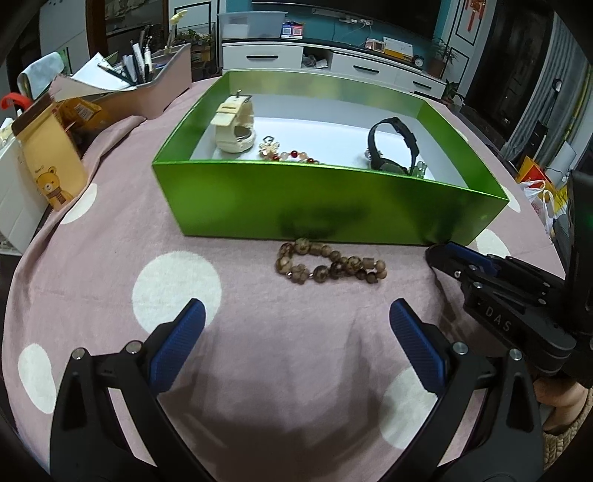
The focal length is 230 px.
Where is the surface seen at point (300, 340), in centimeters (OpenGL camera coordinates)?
(0.2, -6.7, -13.4)

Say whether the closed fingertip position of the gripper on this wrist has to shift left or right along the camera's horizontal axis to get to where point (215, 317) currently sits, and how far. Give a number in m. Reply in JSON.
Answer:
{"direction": "left", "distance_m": 0.053}

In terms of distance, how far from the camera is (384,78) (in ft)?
4.924

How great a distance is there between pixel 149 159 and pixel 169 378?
0.248m

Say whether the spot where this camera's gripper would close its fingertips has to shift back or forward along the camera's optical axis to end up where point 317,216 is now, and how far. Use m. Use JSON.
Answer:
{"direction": "forward", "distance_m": 0.020}

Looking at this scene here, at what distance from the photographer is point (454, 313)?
0.150 m

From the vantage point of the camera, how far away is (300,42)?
1236 millimetres

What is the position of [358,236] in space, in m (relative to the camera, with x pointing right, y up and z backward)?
(0.048, -0.001, -0.171)

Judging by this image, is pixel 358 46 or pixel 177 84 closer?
pixel 177 84

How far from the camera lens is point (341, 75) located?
4.830 ft

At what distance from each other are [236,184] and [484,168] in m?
0.224

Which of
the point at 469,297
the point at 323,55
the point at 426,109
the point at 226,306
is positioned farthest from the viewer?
the point at 323,55

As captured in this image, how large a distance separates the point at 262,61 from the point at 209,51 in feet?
1.501

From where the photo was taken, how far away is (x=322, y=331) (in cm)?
13.8

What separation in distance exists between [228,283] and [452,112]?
9.785 ft

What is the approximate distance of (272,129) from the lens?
0.873 ft

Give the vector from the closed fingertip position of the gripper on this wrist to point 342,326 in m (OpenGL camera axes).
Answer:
(0.031, -0.026, -0.011)

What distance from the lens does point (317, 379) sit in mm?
120

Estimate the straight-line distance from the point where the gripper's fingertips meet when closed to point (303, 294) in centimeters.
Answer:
2.3

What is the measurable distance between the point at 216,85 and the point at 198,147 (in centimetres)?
8.4

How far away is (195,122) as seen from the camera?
0.162 metres

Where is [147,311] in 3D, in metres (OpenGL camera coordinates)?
(-0.105, -0.054, -0.129)

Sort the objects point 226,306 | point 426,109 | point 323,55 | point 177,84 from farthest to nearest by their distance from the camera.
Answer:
1. point 323,55
2. point 177,84
3. point 426,109
4. point 226,306

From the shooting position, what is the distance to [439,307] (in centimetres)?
15.3

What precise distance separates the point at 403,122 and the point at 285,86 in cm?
17.8

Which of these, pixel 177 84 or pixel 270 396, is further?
pixel 177 84

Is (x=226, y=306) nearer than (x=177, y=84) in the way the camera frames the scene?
Yes
